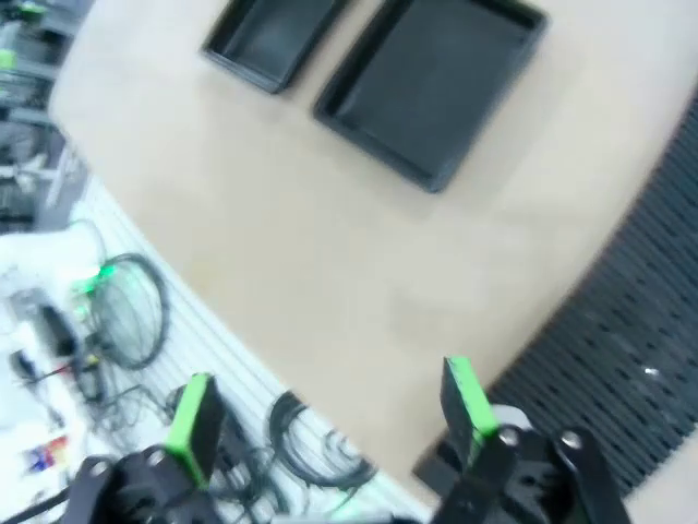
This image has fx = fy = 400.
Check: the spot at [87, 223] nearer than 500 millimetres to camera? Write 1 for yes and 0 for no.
0

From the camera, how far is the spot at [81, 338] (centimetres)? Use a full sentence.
From the viewpoint of this photo, the spot at [81, 338] is 76 centimetres away.

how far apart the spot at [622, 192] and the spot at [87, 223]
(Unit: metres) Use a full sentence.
The segment joining the spot at [622, 192] and the spot at [87, 223] has a length of 0.93 metres.

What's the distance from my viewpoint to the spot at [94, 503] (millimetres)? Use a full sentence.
The spot at [94, 503] is at a depth of 66 millimetres.

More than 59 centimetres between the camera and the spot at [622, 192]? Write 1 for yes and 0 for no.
0

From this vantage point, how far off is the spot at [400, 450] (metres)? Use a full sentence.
The spot at [400, 450] is at a depth of 0.35 metres.

